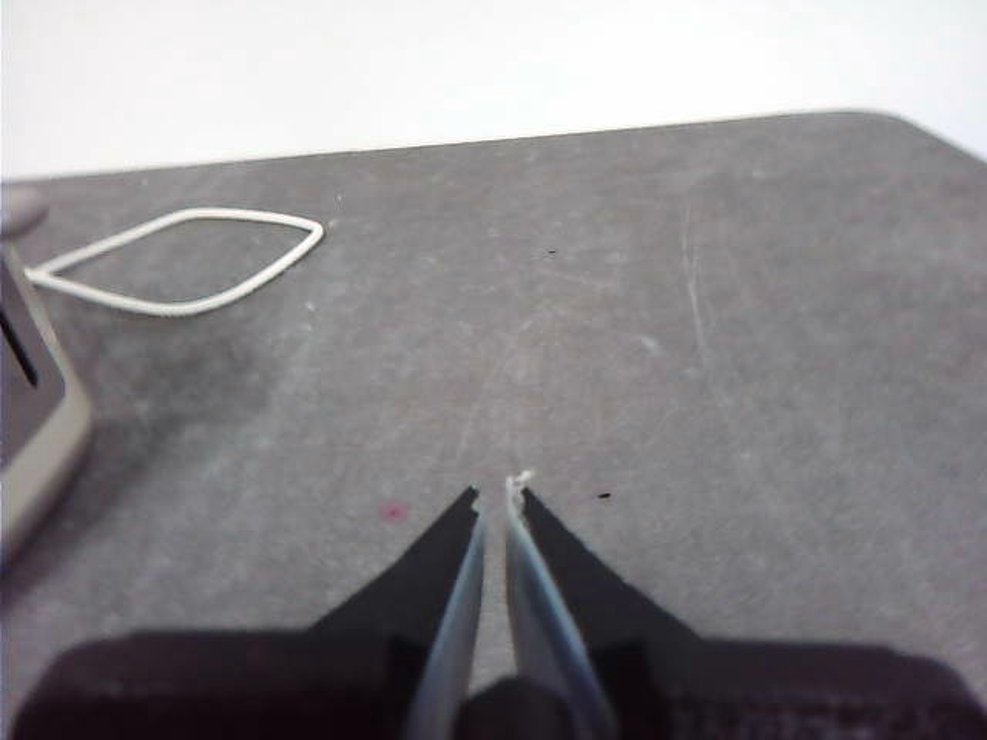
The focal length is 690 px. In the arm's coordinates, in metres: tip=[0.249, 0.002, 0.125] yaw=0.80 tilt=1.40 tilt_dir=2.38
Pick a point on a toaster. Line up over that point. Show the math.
Toaster: pixel (31, 418)
Going straight down, the gripper lands: below the image
Gap right in the image ≈ -0.191 m
Gap up in the image ≈ 0.127 m
Image right, in the arm's axes = (cos(yaw), sin(yaw)) = (cos(0.80), sin(0.80)) = (0.697, 0.717)
Image up, in the arm's axes = (-sin(yaw), cos(yaw)) = (-0.717, 0.697)
Move = gap right · image right + gap up · image up = -0.191 · (0.697, 0.717) + 0.127 · (-0.717, 0.697) = (-0.224, -0.048) m
New position = tip + move = (0.249, 0.002) + (-0.224, -0.048) = (0.025, -0.046) m
Length of the move = √((-0.224)² + (-0.048)²) = 0.229 m
Lined up already (within 0.02 m)? 0.229 ≥ 0.02, so no
